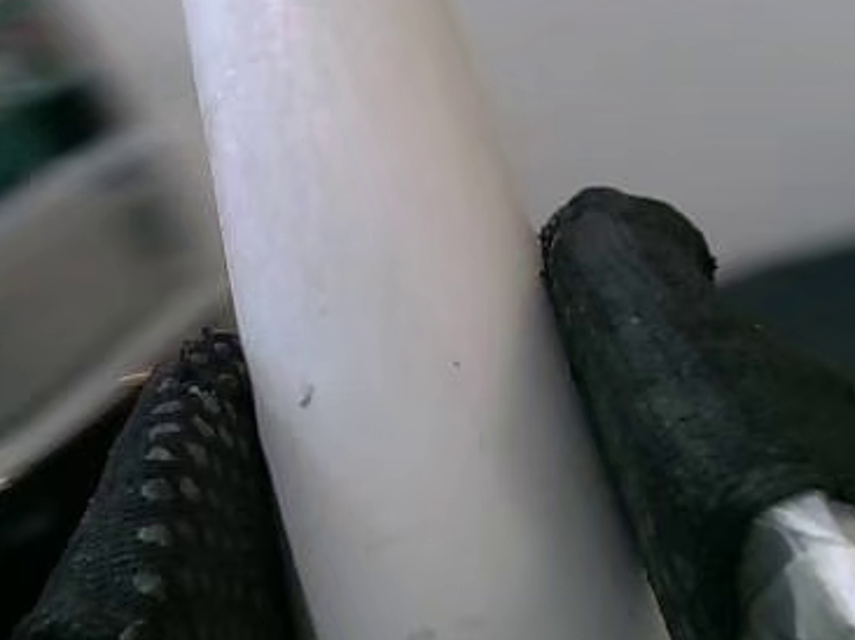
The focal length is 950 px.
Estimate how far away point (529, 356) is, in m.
0.081
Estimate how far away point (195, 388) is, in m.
0.082
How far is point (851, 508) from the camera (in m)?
0.064
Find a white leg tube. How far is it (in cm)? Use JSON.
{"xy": [477, 599], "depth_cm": 7.5}
